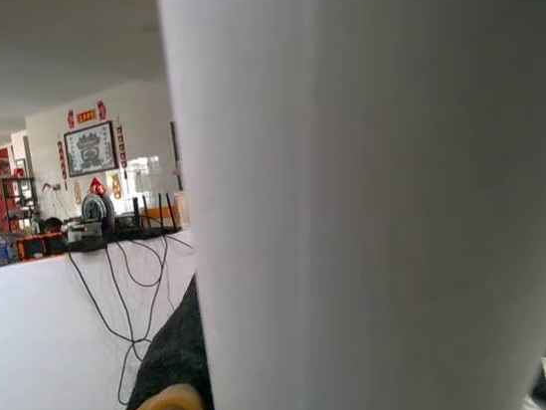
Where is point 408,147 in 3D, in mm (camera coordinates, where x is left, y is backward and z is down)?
(-14, -41, -6)

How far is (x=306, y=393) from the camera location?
0.182 ft

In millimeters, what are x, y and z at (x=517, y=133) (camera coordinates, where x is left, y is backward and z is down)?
(-25, -41, -7)

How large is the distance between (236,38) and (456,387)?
52 mm

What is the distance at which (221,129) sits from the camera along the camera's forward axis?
0.046 m

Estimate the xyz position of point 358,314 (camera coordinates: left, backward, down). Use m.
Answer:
(-0.011, -0.049, 0.013)

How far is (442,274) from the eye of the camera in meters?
0.046

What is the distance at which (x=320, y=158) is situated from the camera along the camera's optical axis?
0.043 meters

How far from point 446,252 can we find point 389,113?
0.056 feet

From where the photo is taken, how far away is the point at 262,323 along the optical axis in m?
0.054

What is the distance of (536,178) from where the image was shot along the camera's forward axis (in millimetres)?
43

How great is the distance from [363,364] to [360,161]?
2.7cm

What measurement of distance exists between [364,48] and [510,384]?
0.166 ft

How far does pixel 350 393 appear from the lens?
54mm

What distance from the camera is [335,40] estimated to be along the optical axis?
0.039 metres

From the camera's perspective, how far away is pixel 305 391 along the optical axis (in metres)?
0.056
